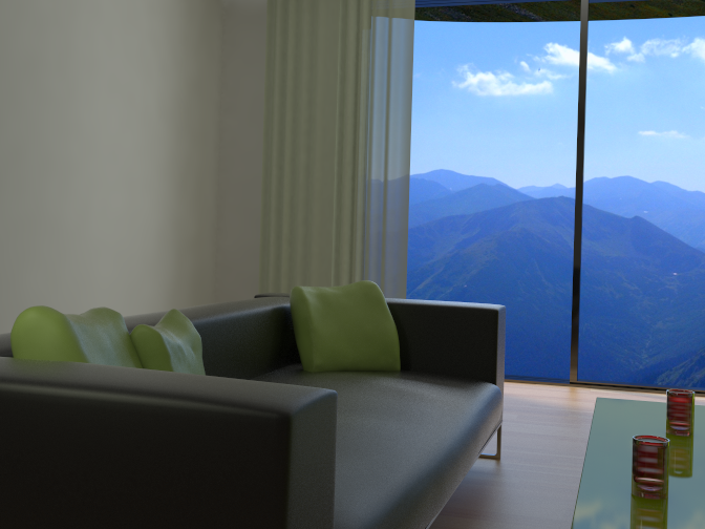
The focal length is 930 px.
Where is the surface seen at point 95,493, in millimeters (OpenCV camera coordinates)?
(-394, 352, 1429)

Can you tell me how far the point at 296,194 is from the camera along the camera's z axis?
6127 millimetres

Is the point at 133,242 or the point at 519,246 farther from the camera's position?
the point at 519,246

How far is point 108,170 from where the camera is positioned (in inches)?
199

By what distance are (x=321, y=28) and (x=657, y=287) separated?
7001mm

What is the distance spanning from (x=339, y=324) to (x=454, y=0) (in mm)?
3260

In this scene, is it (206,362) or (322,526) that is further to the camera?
(206,362)

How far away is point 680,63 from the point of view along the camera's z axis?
37.4ft

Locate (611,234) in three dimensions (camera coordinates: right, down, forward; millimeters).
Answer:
(3217, -375, 11676)

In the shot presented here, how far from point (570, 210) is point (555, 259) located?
0.65 metres

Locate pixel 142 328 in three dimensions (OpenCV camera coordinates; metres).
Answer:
(-0.50, 0.15, 2.18)

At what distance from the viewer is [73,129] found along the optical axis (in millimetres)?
4713

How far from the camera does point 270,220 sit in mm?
6172

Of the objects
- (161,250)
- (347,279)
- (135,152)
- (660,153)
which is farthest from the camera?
(660,153)

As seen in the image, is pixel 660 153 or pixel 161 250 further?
pixel 660 153

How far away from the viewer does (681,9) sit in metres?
11.4

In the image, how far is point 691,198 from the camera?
1138 cm

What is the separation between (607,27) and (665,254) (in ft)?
9.53

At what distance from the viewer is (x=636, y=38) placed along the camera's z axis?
11.5 m

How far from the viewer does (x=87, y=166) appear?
15.9ft

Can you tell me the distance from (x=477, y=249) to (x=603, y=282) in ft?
5.27

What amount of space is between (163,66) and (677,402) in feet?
12.9

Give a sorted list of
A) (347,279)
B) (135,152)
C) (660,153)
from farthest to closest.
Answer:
1. (660,153)
2. (347,279)
3. (135,152)
